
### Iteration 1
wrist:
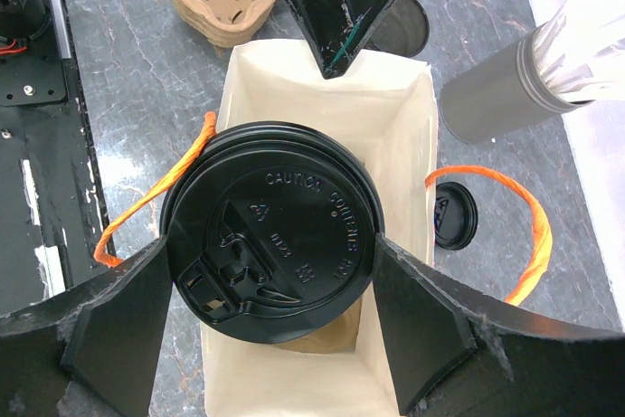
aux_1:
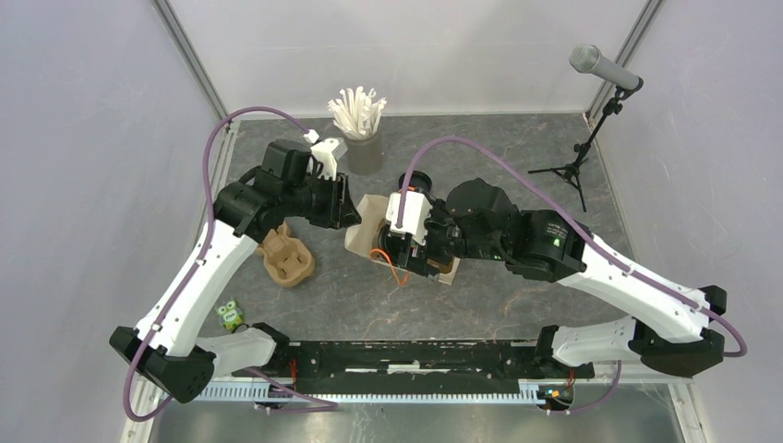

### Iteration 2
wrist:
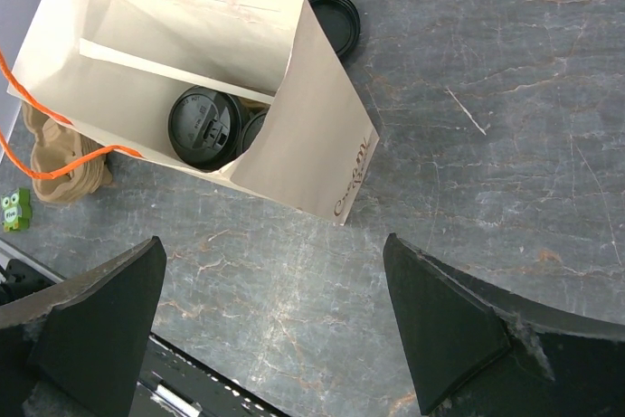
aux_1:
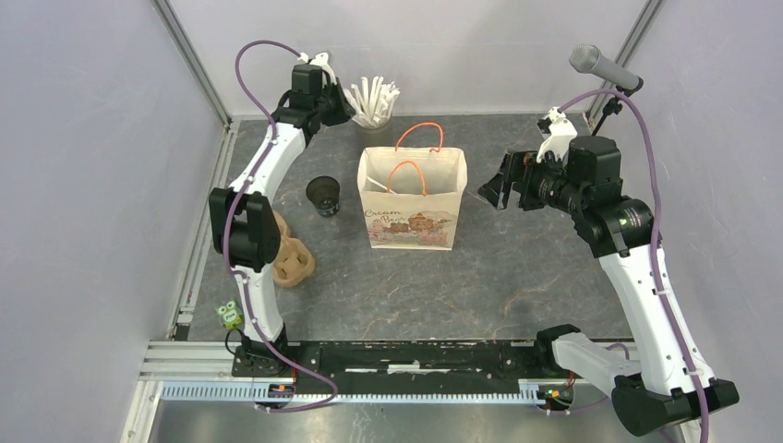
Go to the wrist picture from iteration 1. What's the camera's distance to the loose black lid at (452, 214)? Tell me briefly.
It's roughly 541 millimeters from the lens.
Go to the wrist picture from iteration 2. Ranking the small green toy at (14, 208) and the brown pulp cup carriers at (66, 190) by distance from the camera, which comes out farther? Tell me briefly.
The farther one is the small green toy.
